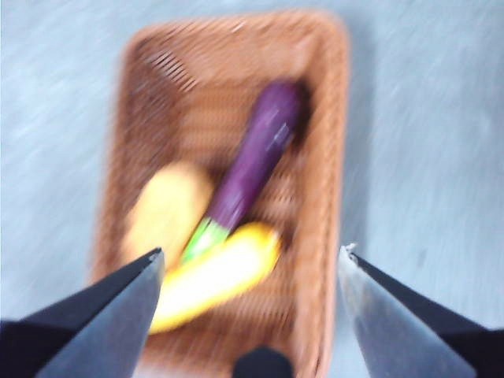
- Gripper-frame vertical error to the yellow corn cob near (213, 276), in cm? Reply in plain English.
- The up/down move of the end effector in its own frame that lines it up with the yellow corn cob near (213, 276) is 8.9 cm down.
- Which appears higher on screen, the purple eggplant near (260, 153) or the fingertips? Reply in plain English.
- In the shot, the purple eggplant near (260, 153) appears higher than the fingertips.
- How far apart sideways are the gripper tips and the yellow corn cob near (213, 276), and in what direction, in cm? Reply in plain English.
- The left/right displacement of the yellow corn cob near (213, 276) relative to the tool tip is 3.4 cm to the left.
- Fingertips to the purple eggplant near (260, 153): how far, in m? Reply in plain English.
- Measured at the fingertips, my distance to the purple eggplant near (260, 153) is 0.147 m.
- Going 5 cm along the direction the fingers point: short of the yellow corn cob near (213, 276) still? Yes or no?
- Yes.
